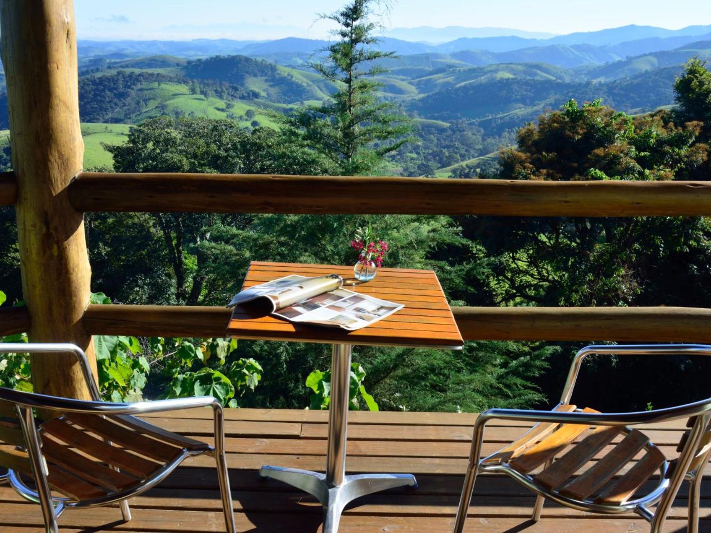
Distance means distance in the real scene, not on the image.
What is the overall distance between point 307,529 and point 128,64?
51889 millimetres

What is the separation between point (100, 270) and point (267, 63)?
23.8 m

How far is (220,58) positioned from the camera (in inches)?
1782

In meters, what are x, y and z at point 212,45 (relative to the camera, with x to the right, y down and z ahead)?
(-12.10, -18.70, 53.65)

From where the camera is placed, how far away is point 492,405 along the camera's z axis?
9.67 metres

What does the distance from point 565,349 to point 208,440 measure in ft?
37.6

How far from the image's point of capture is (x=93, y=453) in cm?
138

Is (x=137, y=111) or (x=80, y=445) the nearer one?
(x=80, y=445)

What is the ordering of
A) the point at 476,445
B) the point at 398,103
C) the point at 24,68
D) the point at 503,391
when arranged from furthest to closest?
the point at 398,103 > the point at 503,391 > the point at 24,68 > the point at 476,445

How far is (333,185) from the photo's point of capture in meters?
2.11

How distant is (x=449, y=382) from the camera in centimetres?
950

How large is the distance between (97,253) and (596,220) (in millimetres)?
18422

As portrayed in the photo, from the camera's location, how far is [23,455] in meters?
1.25

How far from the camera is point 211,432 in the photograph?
223 cm

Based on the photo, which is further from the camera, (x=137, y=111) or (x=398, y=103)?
(x=137, y=111)

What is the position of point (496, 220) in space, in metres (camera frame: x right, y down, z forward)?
(3.22, -1.05, 14.58)

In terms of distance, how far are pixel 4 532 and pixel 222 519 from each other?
1.87 feet

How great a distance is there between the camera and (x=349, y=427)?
2285mm

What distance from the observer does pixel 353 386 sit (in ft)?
8.26

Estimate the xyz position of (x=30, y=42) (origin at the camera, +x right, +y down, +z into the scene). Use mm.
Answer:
(-980, -677, 1906)

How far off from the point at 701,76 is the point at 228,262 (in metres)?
12.6

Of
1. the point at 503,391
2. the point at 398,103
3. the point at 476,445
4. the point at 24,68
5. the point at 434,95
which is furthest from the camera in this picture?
the point at 434,95

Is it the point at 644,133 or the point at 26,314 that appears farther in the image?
the point at 644,133
